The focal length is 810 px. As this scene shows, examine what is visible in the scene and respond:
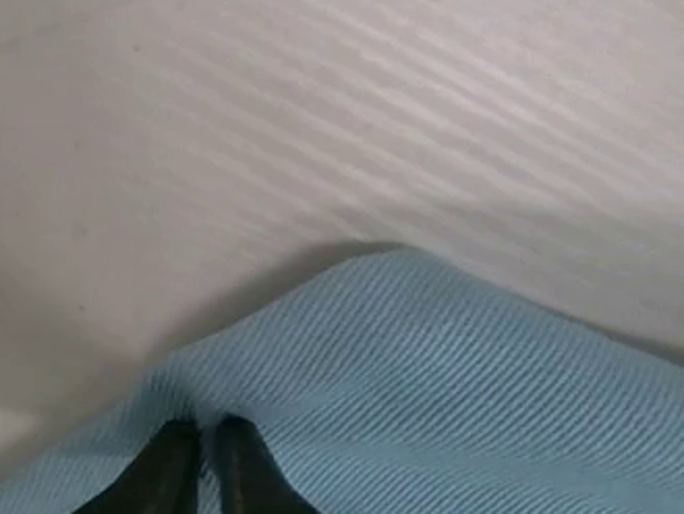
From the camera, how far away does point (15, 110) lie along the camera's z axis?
11.7 cm

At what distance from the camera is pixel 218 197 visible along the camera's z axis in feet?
0.42

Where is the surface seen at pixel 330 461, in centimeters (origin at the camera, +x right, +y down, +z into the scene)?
(-0.2, 3.6, 14.1)

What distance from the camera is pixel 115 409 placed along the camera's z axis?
0.439ft

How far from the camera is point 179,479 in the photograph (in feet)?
0.35

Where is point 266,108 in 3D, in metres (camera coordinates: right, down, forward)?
(-0.012, -0.022, 0.125)

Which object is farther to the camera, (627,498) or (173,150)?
(627,498)

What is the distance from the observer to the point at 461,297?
0.13 m

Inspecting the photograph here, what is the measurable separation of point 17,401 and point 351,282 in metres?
0.06

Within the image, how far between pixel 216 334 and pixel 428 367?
3.5 cm

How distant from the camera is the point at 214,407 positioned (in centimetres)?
13.4

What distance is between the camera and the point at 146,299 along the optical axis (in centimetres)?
13.3

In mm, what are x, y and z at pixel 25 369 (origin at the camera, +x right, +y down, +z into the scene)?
(-55, 19, 134)

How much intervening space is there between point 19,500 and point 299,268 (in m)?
0.07

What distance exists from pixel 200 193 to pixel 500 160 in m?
0.05

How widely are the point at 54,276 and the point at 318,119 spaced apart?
4.9 centimetres

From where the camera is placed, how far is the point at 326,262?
13.7 cm

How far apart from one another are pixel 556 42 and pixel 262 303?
0.06m

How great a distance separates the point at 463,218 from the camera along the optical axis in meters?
0.14
